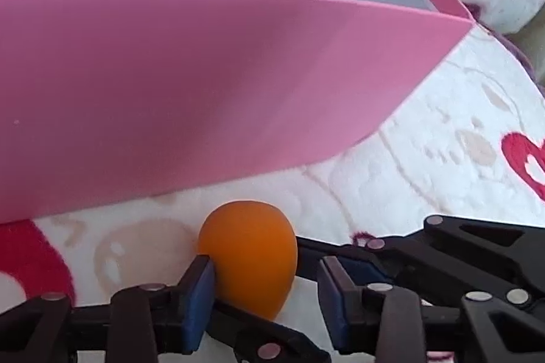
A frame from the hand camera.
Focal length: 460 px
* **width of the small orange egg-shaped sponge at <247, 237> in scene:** 37 millimeters
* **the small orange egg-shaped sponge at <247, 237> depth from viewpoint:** 155 millimeters
